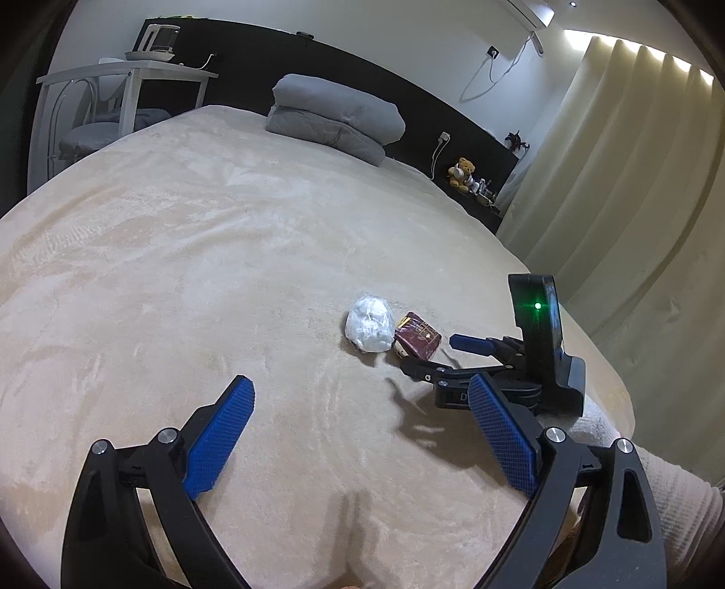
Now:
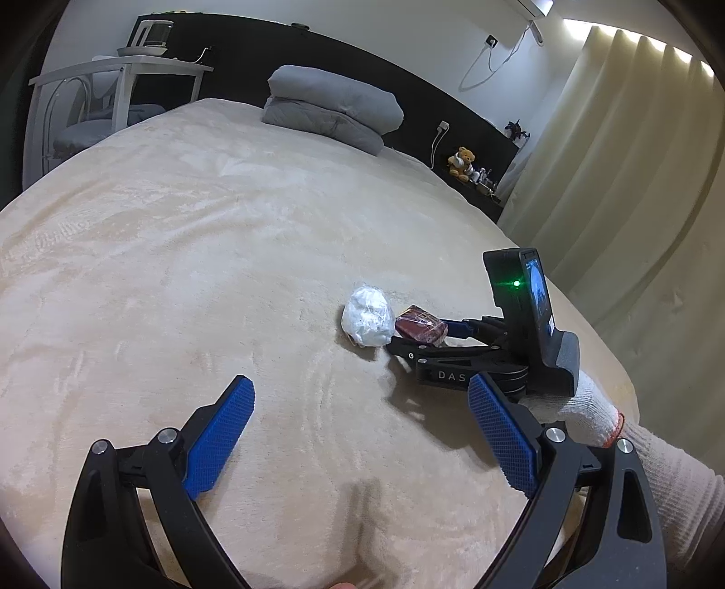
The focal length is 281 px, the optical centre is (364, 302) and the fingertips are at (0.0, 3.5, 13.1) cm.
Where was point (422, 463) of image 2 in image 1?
[421, 461]
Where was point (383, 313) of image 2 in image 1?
[382, 320]
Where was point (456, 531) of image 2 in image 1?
[454, 526]
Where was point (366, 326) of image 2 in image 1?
[366, 332]
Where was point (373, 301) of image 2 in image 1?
[374, 309]
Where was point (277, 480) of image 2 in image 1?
[289, 475]
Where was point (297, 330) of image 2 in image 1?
[305, 337]
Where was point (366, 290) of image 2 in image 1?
[368, 299]
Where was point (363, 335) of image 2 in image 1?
[363, 340]
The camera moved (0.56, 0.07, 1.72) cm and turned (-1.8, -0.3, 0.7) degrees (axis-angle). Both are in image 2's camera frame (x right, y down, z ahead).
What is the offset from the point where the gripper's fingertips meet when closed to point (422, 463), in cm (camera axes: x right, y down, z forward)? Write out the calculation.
Same point in image 1: (421, 461)
Lens distortion: too large to triangulate
Depth by eye ~ 18.5 cm
Right of the camera ~ 4.4 cm
Down from the camera ~ 12.2 cm
Offset = (right, down, depth) - fingertips = (4.4, 12.2, 18.5) - (0.0, 3.5, 13.1) = (4.4, 8.7, 5.4) cm
Is that point where the fingertips would close? no
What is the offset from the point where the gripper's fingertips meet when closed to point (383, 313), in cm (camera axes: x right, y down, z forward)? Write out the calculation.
Same point in image 1: (382, 320)
Lens distortion: small
Corrected for the turn = (382, 320) rotated by (1.8, 0.3, -0.7) degrees = (384, 311)
Parallax in y = 311 - 313 = -2 px, too small to triangulate
Depth by eye ~ 24.9 cm
Right of the camera = (x - centre x) * depth / focal length = (383 - 364) * 24.9 / 281 = 1.7 cm
Down from the camera = (y - centre y) * depth / focal length = (313 - 302) * 24.9 / 281 = 1.0 cm
Offset = (right, down, depth) - fingertips = (1.7, 1.0, 24.9) - (0.0, 3.5, 13.1) = (1.7, -2.5, 11.8) cm
Is that point where the fingertips would close? no
